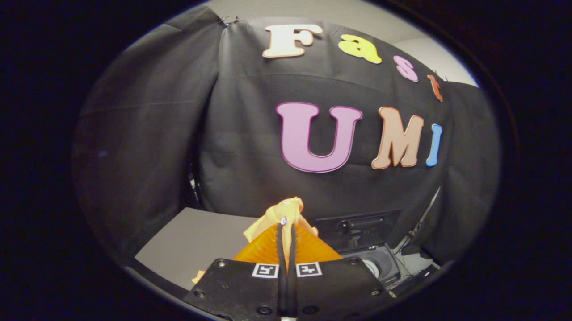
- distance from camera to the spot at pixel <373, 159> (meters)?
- The spot at pixel <373, 159> sits about 0.544 meters away.
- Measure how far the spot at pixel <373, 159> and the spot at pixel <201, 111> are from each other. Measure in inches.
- Looks like 28.4 inches.
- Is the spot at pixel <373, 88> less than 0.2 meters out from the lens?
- no
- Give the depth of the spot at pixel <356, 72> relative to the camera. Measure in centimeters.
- It's 42.3 centimeters away.
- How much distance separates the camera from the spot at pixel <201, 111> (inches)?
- Roughly 17.4 inches from the viewpoint.
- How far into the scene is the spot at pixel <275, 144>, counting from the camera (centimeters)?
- It's 54.8 centimeters away.
